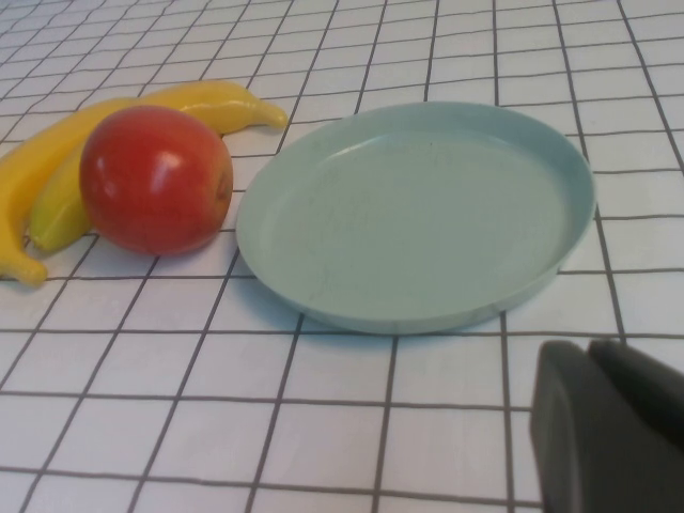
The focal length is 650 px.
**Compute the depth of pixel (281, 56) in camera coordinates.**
I'd say 22.7 inches.

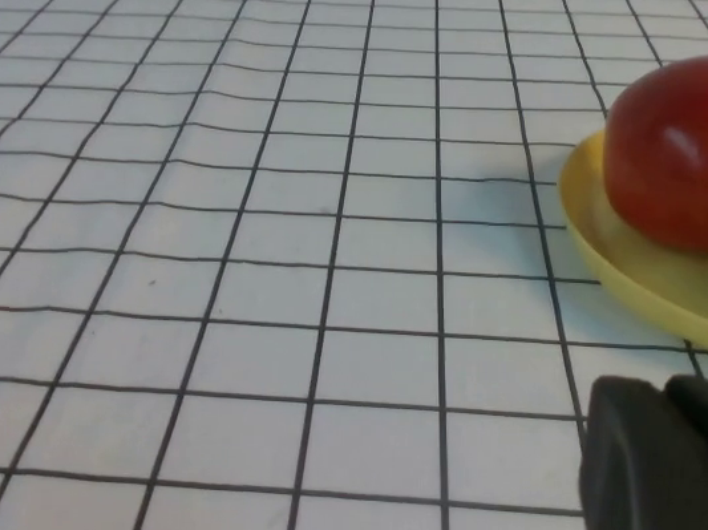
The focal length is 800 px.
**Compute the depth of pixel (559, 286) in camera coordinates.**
I'd say 13.6 inches.

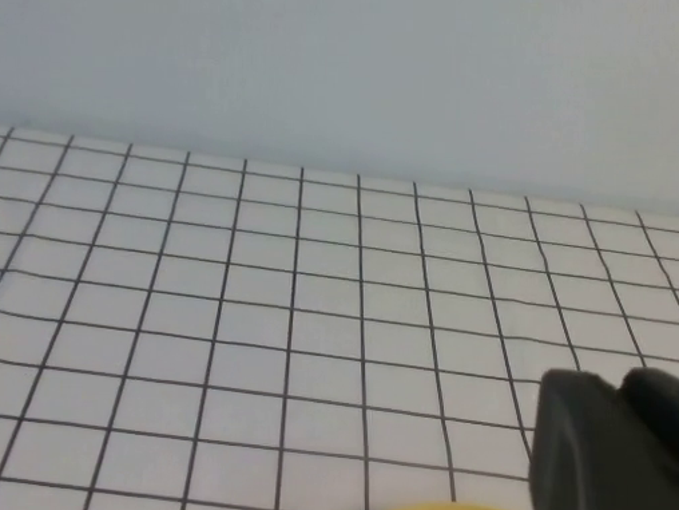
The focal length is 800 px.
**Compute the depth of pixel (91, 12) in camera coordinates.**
I'd say 24.3 inches.

